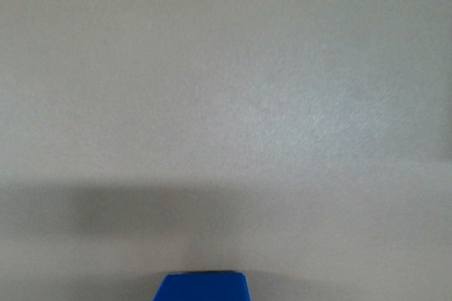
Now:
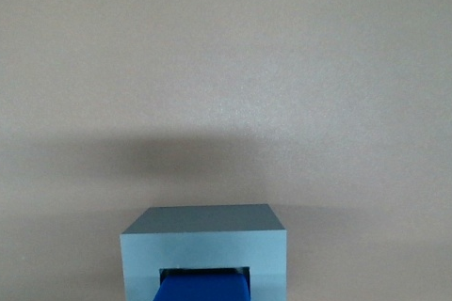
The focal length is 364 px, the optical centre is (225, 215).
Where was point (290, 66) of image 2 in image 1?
out of view
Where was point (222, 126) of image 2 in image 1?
out of view
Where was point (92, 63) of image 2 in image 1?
out of view
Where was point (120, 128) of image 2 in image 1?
out of view
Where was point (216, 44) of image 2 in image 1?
out of view
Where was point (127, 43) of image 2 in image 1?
out of view
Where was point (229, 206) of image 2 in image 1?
out of view
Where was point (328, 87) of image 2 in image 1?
out of view
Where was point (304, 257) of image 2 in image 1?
out of view
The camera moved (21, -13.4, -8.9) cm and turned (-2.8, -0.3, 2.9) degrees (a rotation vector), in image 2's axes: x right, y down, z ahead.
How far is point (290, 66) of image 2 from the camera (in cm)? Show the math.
In image 1: out of view, so can't triangulate
Estimated depth ≈ 25.4 cm
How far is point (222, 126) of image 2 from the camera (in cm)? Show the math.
In image 1: out of view, so can't triangulate
Estimated depth ≈ 26.1 cm
